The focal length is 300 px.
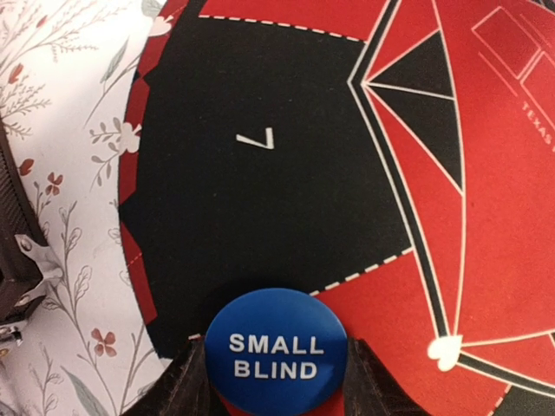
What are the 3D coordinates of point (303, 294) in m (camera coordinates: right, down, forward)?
(0.009, 0.029, 0.092)

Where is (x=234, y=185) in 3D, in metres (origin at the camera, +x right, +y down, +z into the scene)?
(-0.014, -0.007, 0.105)

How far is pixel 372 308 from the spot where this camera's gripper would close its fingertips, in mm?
37

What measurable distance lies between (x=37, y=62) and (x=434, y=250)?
0.23m

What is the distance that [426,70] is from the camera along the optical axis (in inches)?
4.27

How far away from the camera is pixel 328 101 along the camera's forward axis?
0.11 m

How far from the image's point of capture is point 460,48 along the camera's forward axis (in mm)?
110

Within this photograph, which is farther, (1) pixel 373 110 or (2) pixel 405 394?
(1) pixel 373 110

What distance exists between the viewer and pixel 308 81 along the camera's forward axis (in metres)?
0.11

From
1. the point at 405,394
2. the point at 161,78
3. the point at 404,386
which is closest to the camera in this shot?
the point at 405,394

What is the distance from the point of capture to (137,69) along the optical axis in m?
0.12

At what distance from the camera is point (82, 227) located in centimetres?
10.8

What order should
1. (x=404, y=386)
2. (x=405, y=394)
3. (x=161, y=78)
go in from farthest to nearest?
(x=161, y=78) → (x=404, y=386) → (x=405, y=394)

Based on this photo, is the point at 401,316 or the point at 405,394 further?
the point at 401,316

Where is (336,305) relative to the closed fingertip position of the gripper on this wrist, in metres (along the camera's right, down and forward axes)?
(0.021, -0.016, 0.004)

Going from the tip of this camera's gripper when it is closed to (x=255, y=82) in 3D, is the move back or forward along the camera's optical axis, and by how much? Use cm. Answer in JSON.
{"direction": "forward", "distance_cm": 1.7}

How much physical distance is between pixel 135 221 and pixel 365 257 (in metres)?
0.09

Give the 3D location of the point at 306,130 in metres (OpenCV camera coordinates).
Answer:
(0.012, -0.027, 0.107)

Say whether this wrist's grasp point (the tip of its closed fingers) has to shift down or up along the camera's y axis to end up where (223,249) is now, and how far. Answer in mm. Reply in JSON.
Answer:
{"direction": "up", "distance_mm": 36}

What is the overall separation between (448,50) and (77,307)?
8.03 inches

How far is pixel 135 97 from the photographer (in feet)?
0.37

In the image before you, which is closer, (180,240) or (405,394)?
(405,394)

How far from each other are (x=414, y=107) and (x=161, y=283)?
12.1 cm

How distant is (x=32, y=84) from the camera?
122 millimetres

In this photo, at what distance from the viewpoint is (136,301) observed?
10.2 cm

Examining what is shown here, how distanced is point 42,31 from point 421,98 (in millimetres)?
224

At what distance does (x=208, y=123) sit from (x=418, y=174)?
3.25 inches
